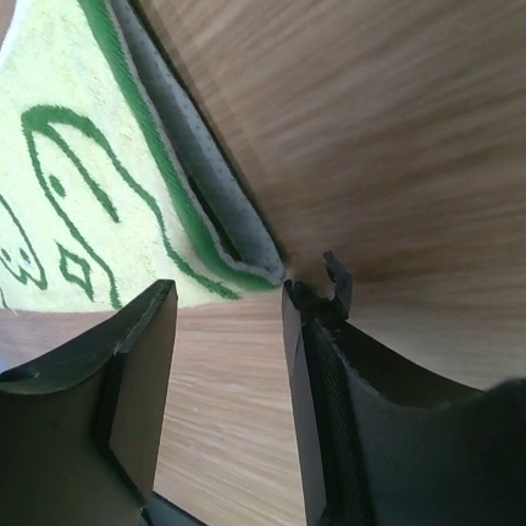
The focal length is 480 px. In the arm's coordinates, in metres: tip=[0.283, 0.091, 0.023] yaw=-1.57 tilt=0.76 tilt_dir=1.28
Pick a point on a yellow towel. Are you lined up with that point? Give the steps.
Yellow towel: at (90, 187)
Where the gripper would land, going straight down: (237, 285)
Error right in the image ~ -0.083 m
Error up in the image ~ 0.000 m
Image right, in the arm's axes = (cos(yaw), sin(yaw)) = (cos(-1.57), sin(-1.57)) = (0.001, -1.000)
Image up, in the arm's axes = (-sin(yaw), cos(yaw)) = (1.000, 0.001)
Move = error right * image right + error up * image up = -0.083 * (0.001, -1.000) + 0.000 * (1.000, 0.001) = (0.000, 0.083) m
Goal = tip + move = (0.283, 0.091) + (0.000, 0.083) = (0.283, 0.174) m
Length of the move = sqrt(0.000**2 + 0.083**2) = 0.083 m
Lined up (within 0.02 m)? 0.083 >= 0.02, so no
